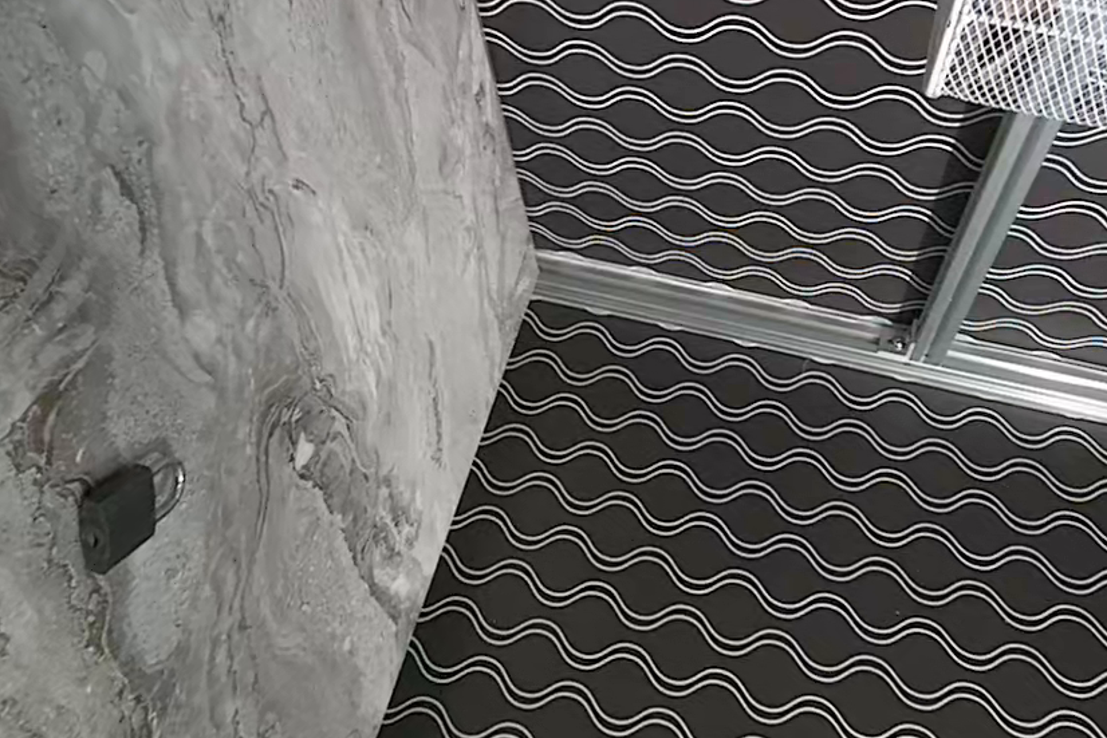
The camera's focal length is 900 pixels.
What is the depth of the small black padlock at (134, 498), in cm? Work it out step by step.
Real size ~ 5.2 cm
Edges: (80, 542), (176, 465)
Size in pixels = sqrt((176 - 80)**2 + (542 - 465)**2) = 123 px
Depth = focal length * real size / size in pixels = 900 * 5.2 / 123 = 38.0 cm
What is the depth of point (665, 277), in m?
0.917
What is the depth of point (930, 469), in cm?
83.0
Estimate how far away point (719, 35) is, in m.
0.658
